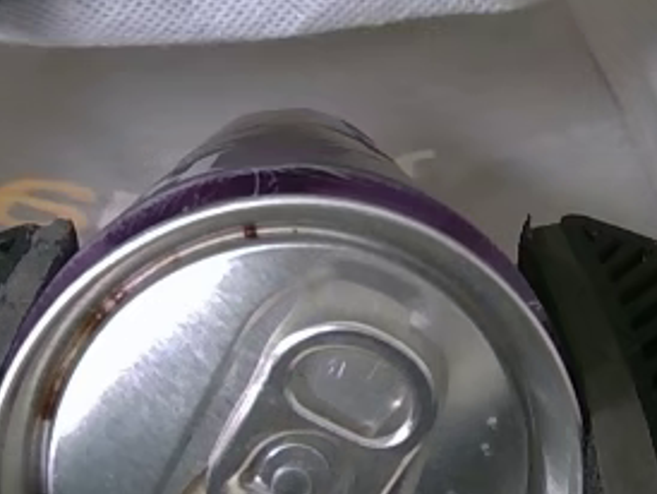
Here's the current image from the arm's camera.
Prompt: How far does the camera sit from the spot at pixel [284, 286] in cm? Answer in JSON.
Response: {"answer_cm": 8.7}

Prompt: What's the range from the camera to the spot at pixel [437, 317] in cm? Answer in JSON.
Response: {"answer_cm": 8.7}

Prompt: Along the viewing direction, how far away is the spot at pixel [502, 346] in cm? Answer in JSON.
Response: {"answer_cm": 8.8}

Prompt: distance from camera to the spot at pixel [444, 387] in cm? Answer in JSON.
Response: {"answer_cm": 8.8}

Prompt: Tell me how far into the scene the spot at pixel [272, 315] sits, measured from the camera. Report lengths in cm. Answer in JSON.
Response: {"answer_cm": 8.7}

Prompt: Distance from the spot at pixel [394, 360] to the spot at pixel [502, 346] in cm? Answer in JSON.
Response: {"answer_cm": 1.1}

